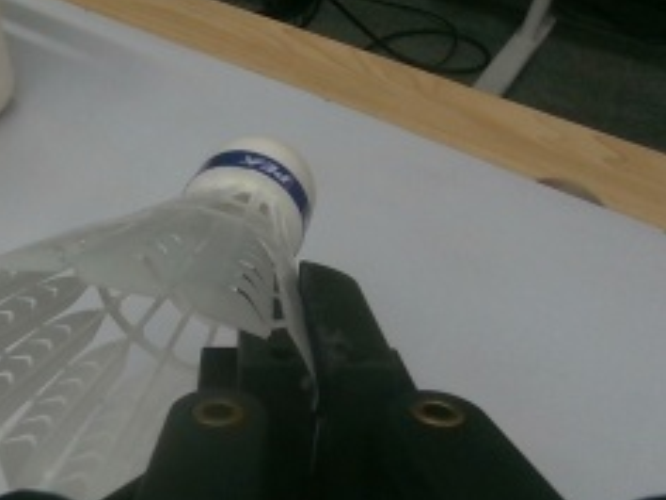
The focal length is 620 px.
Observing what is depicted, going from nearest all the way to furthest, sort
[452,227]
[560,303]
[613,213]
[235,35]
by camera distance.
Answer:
[560,303], [452,227], [613,213], [235,35]

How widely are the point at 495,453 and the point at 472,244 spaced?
0.269m

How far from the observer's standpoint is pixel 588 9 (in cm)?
183.3

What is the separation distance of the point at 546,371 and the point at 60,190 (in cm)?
25.5

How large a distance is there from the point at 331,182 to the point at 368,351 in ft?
0.881

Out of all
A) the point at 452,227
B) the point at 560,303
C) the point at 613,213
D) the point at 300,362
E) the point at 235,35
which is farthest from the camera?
the point at 235,35

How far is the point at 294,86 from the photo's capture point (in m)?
0.439

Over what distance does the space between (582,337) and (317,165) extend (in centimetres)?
16.0

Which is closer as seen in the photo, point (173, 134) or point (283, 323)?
point (283, 323)

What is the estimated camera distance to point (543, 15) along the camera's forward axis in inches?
63.44

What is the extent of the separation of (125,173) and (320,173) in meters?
0.109

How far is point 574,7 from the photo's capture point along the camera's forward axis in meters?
1.835

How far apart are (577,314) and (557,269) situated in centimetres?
2.7

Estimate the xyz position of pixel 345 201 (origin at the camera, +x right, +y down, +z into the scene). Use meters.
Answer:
(0.005, -0.026, 0.338)

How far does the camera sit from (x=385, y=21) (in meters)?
1.707

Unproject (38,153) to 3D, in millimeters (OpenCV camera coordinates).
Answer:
(-168, -55, 330)

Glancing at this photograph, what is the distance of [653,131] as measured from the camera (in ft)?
4.954

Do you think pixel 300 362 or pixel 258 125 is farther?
pixel 258 125

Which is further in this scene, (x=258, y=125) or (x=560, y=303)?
(x=258, y=125)

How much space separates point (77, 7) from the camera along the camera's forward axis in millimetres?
437

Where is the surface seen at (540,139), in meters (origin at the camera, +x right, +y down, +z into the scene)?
(0.132, -0.071, 0.430)

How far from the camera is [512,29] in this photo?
174.1cm

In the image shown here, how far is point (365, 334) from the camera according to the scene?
88 mm
